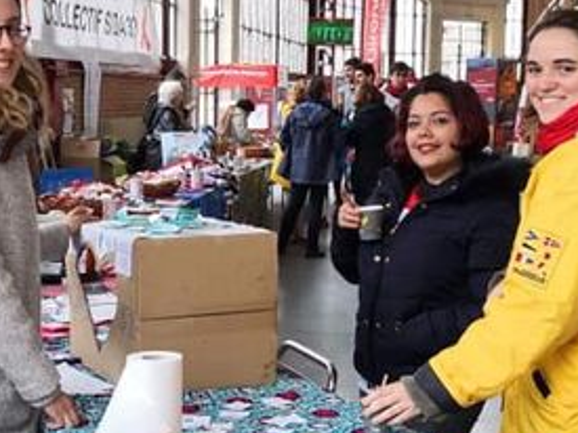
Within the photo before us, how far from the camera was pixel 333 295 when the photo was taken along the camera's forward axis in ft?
27.5

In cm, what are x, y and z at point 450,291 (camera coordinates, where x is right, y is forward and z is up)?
(35, 266, -16)

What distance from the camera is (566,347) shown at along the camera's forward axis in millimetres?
2055

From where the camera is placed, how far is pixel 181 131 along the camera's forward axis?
462 inches

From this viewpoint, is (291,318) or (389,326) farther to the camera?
(291,318)

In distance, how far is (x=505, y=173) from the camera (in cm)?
268

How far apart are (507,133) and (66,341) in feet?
41.8

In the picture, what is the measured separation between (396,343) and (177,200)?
4033mm

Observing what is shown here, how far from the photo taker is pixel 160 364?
6.28 ft

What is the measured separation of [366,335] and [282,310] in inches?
195

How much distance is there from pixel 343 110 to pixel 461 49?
25.6m

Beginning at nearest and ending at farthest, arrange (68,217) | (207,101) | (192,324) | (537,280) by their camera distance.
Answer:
(537,280)
(192,324)
(68,217)
(207,101)

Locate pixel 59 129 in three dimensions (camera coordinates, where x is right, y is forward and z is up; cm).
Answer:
(-219, 1159, 84)

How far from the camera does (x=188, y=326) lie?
257 centimetres

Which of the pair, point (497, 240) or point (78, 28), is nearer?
point (497, 240)

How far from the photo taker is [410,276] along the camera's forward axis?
8.76 feet

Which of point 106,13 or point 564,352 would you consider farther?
point 106,13

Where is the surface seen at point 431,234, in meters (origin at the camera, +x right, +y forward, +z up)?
(0.31, 2.66, -0.04)

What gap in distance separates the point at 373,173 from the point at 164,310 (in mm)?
6493

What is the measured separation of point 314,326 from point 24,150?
4.99m

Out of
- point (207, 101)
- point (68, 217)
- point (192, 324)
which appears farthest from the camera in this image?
point (207, 101)

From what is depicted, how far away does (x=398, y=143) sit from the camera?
293 cm

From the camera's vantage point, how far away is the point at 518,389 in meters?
2.21
